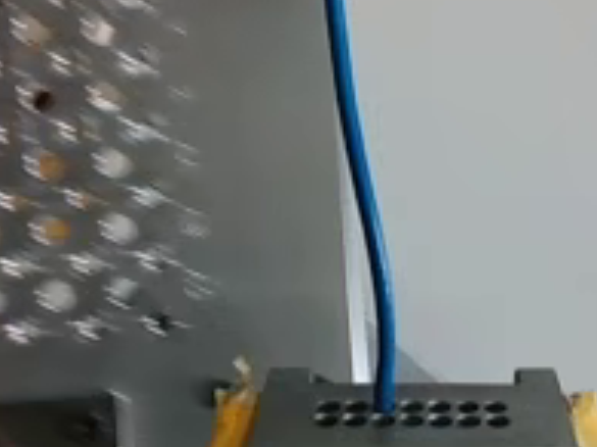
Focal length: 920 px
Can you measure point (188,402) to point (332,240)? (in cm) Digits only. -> 6.9
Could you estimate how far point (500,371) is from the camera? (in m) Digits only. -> 0.334
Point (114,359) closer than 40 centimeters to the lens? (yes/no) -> yes
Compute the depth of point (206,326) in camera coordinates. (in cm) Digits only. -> 29.6
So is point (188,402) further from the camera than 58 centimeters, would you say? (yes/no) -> no
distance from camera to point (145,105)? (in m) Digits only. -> 0.298
